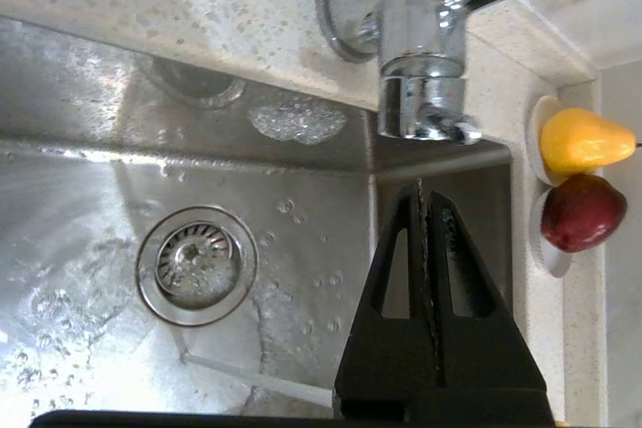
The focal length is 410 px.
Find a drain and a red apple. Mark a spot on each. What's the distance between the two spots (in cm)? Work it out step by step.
Drain: at (196, 266), depth ~ 41.4 cm
Red apple: at (582, 212), depth ~ 43.4 cm
Difference across the image ~ 40.8 cm
Depth difference = 43.4 - 41.4 = 2.0 cm
Distance = sqrt(difference across the image**2 + depth difference**2) = sqrt(40.8**2 + 2.0**2) = 40.8 cm
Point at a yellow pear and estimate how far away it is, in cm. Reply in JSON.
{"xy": [582, 142], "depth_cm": 45.1}
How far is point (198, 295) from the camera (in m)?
0.414
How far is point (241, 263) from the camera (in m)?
0.449
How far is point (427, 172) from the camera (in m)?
0.537
